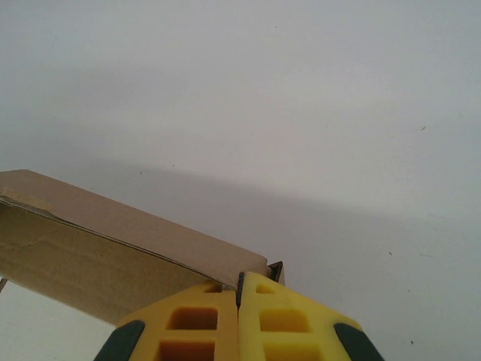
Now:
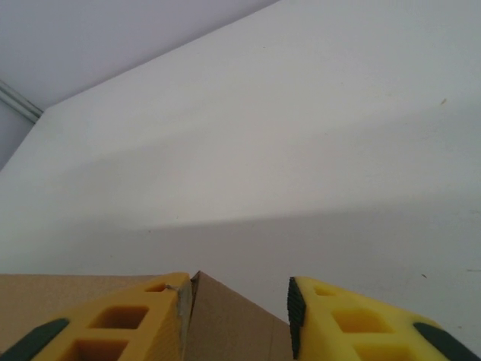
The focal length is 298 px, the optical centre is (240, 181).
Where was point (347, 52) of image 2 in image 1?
[354, 65]
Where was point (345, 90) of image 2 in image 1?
[348, 99]
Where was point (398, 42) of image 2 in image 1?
[396, 72]
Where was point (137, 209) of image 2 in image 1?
[128, 153]
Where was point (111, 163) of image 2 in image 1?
[94, 97]
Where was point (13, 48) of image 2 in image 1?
out of view
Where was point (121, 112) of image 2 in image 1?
[107, 45]
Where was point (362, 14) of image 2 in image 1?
[370, 36]
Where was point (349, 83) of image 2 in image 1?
[353, 94]
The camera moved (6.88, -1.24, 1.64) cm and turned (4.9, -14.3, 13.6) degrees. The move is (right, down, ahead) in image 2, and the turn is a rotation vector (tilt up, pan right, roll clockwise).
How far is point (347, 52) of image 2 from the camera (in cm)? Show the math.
In image 1: (354, 65)
Lens distortion: small
Without the rotation = (354, 65) rotated by (-4.9, 14.3, -13.6) degrees = (411, 46)
Parallax in x = 411 - 347 = 64 px
Pixels from centre = 411 - 240 = 171 px
Depth = (focal length * move right - pixels from centre * move ahead) / parallax = (298 * 6.88 - 171 * 1.64) / 64 = (2050.24 - 280.44) / 64 = 1769.8 / 64 = 27.7 cm
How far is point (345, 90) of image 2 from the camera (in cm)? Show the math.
In image 1: (348, 99)
Lens distortion: small
Without the rotation = (348, 99) rotated by (-4.9, 14.3, -13.6) degrees = (415, 83)
Parallax in x = 415 - 345 = 70 px
Pixels from centre = 415 - 240 = 175 px
Depth = (focal length * move right - pixels from centre * move ahead) / parallax = (298 * 6.88 - 175 * 1.64) / 70 = (2050.24 - 287) / 70 = 1763.24 / 70 = 25.2 cm
